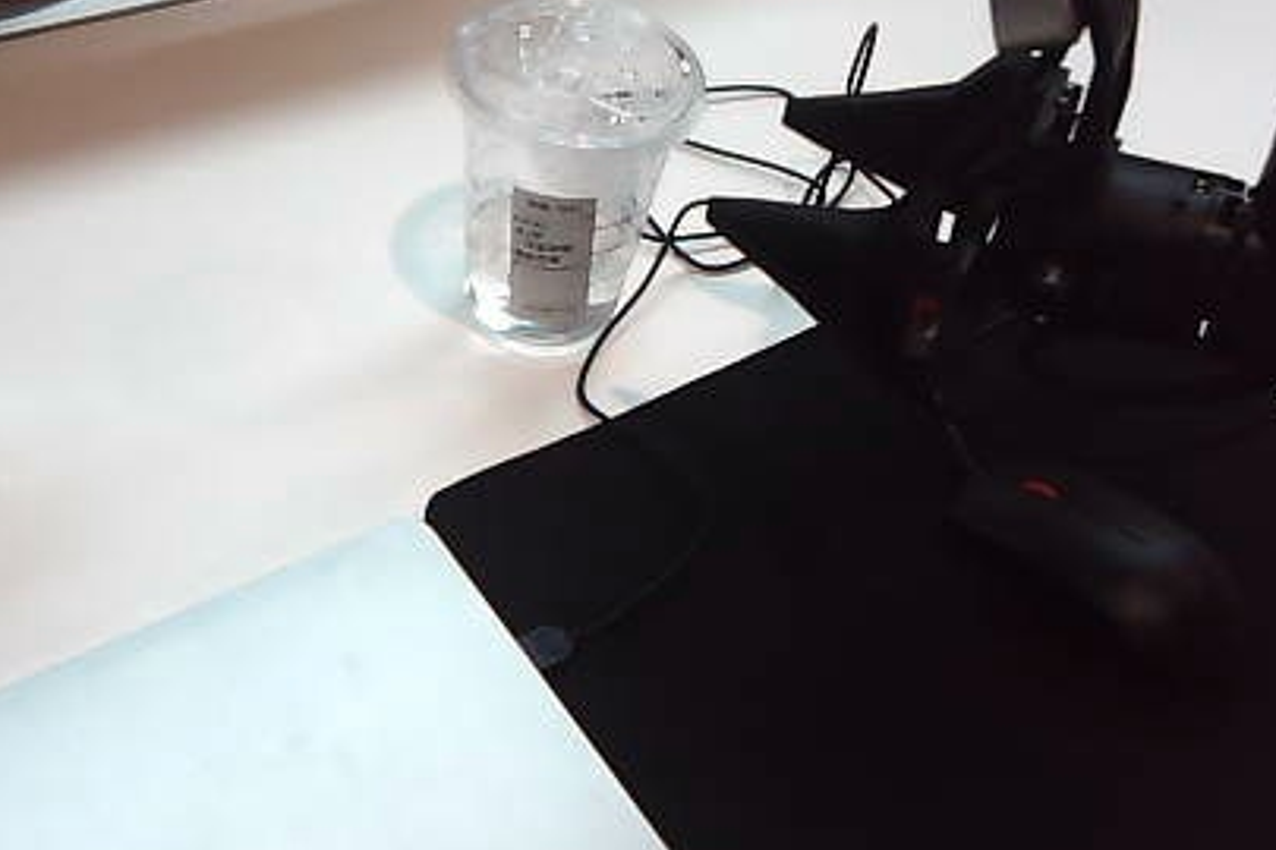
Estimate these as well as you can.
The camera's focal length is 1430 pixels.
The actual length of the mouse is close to 0.100 meters.
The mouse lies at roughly 0.528 meters from the camera.
